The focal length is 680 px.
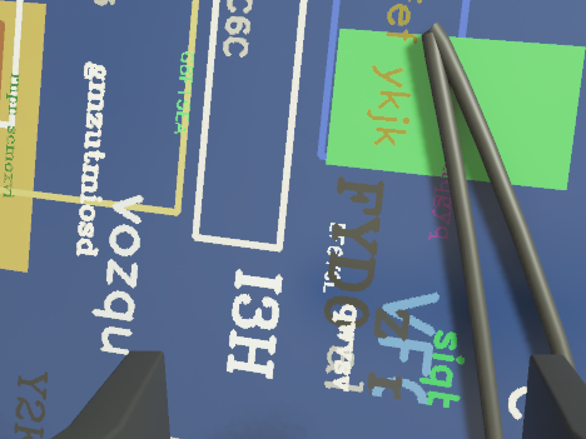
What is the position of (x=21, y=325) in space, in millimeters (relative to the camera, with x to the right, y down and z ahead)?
(-89, 35, 234)

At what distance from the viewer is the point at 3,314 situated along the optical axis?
0.773ft

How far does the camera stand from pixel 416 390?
0.200 meters

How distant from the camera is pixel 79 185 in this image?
0.225 m

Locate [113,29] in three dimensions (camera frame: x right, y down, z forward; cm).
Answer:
(-5.6, -5.9, 21.8)

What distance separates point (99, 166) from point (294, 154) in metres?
0.064

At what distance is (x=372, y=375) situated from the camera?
204 mm

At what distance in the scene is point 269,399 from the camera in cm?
21.3

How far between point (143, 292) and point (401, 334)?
0.272 feet

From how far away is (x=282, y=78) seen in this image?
0.673ft

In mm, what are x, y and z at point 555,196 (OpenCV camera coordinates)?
(74, -6, 186)

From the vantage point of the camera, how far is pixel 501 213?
19.1 centimetres

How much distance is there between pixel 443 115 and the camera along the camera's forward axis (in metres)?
0.188

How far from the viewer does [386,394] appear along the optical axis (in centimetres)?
20.3
